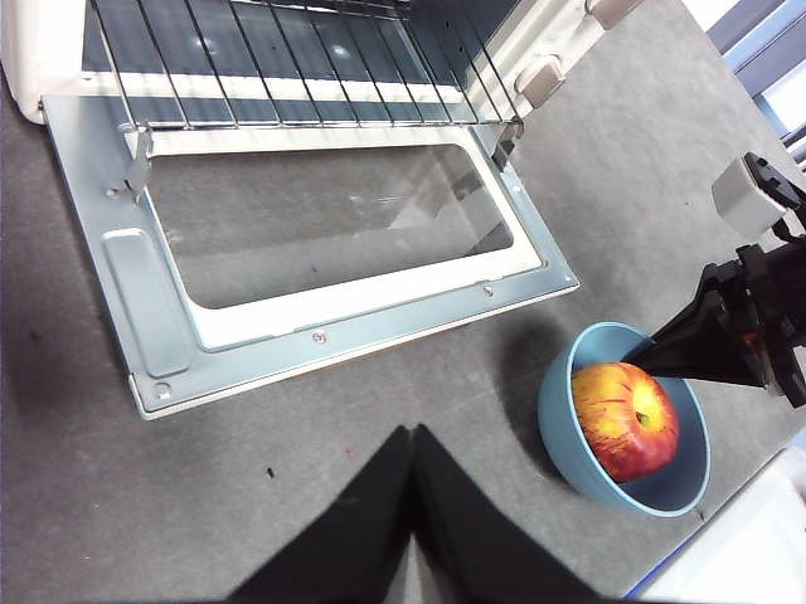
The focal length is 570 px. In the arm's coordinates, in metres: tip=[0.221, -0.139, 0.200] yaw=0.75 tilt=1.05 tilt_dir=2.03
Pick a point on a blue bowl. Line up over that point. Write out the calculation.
Blue bowl: pixel (573, 434)
Going straight down, the gripper lands at: (233, 584)
Error right in the image ≈ 0.168 m
Error up in the image ≈ 0.082 m
Image right, in the arm's axes = (cos(yaw), sin(yaw)) = (cos(0.75), sin(0.75)) = (0.732, 0.682)
Image up, in the arm's axes = (-sin(yaw), cos(yaw)) = (-0.682, 0.732)
Move = error right × image right + error up × image up = 0.168 × (0.732, 0.682) + 0.082 × (-0.682, 0.732) = (0.067, 0.175) m
Goal = tip + move = (0.221, -0.139) + (0.067, 0.175) = (0.288, 0.036) m
Length of the move = √(0.067² + 0.175²) = 0.187 m
Lined up before the move (within 0.02 m)? 0.187 ≥ 0.02, so no
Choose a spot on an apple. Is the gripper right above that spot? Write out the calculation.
Apple: pixel (626, 419)
Going straight down, the gripper lands at: (233, 584)
Error right in the image ≈ 0.207 m
Error up in the image ≈ 0.097 m
Image right, in the arm's axes = (cos(yaw), sin(yaw)) = (cos(0.75), sin(0.75)) = (0.732, 0.682)
Image up, in the arm's axes = (-sin(yaw), cos(yaw)) = (-0.682, 0.732)
Move = error right × image right + error up × image up = 0.207 × (0.732, 0.682) + 0.097 × (-0.682, 0.732) = (0.085, 0.212) m
Goal = tip + move = (0.221, -0.139) + (0.085, 0.212) = (0.306, 0.073) m
Length of the move = √(0.085² + 0.212²) = 0.228 m
Lined up (within 0.02 m)? 0.228 ≥ 0.02, so no
